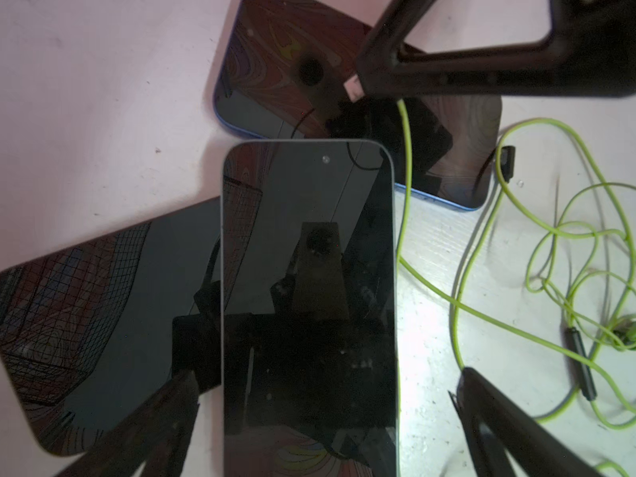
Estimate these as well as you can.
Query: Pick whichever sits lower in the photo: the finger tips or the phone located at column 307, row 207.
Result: the finger tips
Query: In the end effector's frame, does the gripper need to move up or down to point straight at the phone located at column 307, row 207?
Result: up
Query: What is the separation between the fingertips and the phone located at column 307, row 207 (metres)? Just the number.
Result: 0.069
